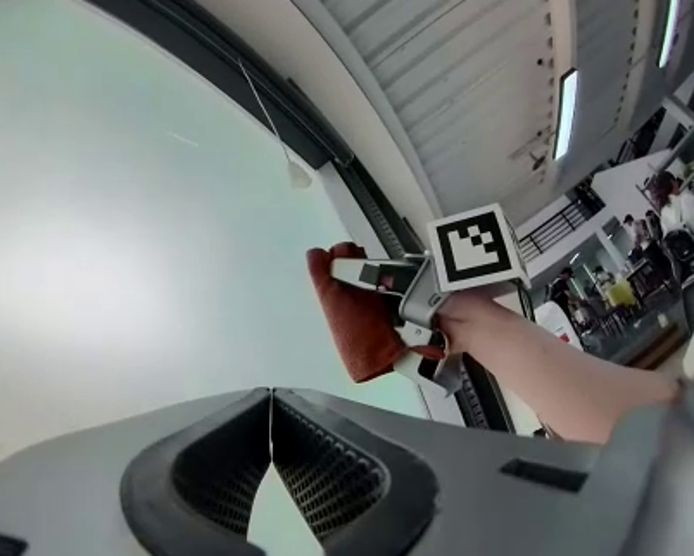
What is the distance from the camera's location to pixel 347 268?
28.9 cm

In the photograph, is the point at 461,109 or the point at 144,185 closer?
the point at 144,185

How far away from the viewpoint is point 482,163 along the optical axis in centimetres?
267.6

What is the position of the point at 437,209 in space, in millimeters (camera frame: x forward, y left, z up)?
(2971, -1048, 754)

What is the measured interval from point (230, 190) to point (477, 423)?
520 mm

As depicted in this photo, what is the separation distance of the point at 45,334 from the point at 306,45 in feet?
4.727

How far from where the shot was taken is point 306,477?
8.5cm

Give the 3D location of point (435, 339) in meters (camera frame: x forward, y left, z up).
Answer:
(0.240, -0.081, -0.055)

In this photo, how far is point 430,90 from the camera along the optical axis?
173.4 cm

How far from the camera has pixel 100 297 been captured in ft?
0.296

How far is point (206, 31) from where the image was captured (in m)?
0.293

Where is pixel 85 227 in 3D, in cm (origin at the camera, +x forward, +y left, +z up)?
(9.4, 14.0, 2.7)

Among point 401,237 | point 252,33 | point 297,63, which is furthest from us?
point 297,63

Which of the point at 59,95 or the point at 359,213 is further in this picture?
the point at 359,213

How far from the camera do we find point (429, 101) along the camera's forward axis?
5.935 feet

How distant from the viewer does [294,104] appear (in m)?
0.501

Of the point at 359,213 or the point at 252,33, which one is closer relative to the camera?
the point at 359,213

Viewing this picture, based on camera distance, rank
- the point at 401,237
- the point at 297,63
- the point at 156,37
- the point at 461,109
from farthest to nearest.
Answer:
1. the point at 461,109
2. the point at 297,63
3. the point at 401,237
4. the point at 156,37

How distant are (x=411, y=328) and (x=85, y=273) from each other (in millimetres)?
251

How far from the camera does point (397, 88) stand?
163.6 centimetres

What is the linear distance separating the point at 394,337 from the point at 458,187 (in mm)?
3067

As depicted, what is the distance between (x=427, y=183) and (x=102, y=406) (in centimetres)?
270.0

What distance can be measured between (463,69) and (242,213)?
2.295 m
